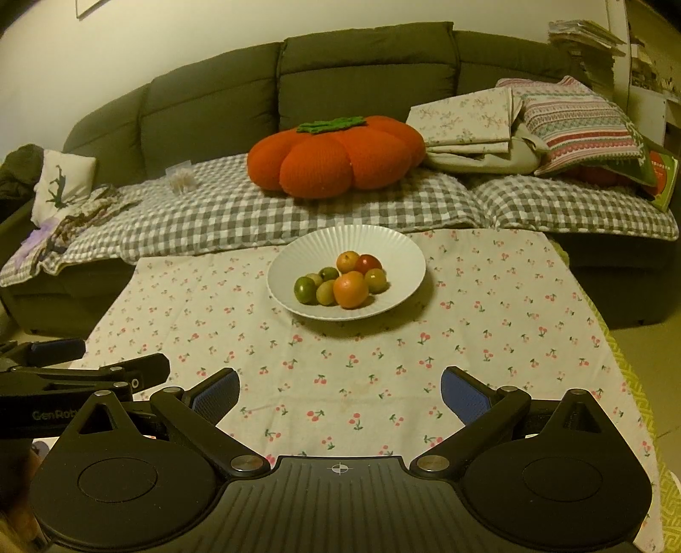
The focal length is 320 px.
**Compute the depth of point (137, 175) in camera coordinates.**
Approximately 100.3 cm.

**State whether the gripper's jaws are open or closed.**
The gripper's jaws are open.

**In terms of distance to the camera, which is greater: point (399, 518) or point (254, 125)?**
Looks like point (254, 125).

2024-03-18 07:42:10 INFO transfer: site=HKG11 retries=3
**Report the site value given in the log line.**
The site value is HKG11.

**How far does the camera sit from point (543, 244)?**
About 43.9 cm.

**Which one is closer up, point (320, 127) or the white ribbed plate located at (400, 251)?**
The closer one is the white ribbed plate located at (400, 251).

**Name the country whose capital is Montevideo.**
Montevideo is the capital of Uruguay.

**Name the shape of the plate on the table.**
Round

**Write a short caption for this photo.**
Gripper facing a living room table

